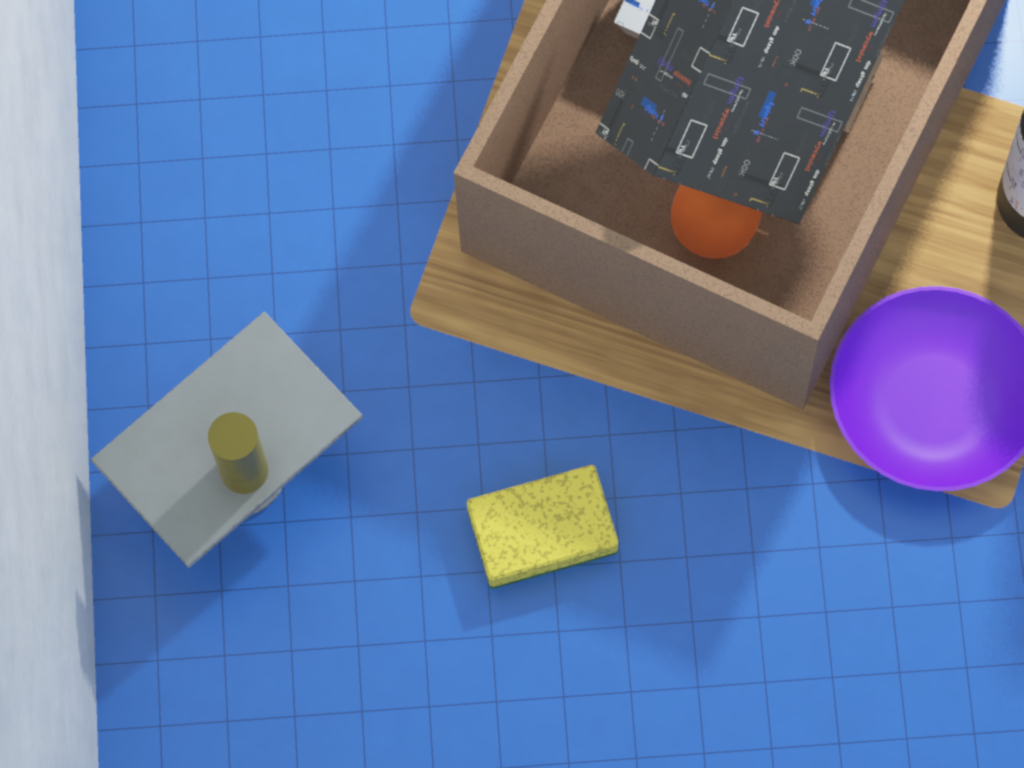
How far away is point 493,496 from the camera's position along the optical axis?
257.2cm

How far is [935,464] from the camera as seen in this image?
2596mm

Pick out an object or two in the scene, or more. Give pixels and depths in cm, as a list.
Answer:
- cylinder (238, 452): 243.6 cm

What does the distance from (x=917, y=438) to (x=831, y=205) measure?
0.20 meters

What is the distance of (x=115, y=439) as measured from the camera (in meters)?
2.54

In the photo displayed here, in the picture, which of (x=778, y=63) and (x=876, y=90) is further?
(x=876, y=90)

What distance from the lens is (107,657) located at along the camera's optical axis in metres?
2.57

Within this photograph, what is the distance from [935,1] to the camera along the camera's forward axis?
2.72 meters

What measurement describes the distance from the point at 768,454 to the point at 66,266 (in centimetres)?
56.2

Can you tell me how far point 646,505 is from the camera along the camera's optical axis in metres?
2.60

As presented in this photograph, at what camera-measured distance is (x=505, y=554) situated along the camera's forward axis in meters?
2.56

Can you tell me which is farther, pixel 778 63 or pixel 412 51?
pixel 412 51

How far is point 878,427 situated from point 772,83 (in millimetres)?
307

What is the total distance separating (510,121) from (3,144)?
1.478 ft

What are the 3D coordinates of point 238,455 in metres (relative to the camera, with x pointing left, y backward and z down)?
(0.199, -2.436, 0.052)

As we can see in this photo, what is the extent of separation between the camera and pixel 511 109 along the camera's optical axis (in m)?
2.55

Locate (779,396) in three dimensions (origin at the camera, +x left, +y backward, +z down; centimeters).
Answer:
(-20.9, -261.8, 1.0)
